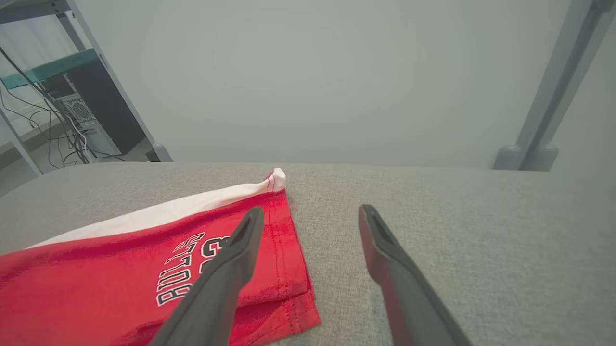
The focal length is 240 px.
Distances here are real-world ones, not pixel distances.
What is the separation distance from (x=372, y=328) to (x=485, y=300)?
0.07m

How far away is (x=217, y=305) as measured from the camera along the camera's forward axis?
6.7cm

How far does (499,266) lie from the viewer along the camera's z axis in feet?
0.51

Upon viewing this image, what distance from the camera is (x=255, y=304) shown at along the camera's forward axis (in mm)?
150

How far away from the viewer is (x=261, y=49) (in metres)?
0.46

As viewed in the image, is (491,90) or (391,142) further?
(391,142)

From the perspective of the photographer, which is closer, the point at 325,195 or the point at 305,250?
the point at 305,250

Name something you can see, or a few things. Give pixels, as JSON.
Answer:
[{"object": "garment", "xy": [145, 274]}]

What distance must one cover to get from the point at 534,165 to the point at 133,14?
869 mm

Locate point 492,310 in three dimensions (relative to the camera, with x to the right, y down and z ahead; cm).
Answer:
(10.8, 7.0, 13.5)

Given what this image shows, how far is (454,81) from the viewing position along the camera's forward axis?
0.43 m

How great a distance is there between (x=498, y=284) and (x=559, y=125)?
48.1cm

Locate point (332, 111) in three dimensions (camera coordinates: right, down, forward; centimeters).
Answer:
(5.3, -17.5, 51.1)

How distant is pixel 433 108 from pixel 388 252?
0.48 meters

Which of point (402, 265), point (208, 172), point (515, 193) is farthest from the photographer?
point (208, 172)

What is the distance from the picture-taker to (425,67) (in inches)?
16.64

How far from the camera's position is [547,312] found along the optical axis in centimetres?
12.9

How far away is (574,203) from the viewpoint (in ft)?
0.62
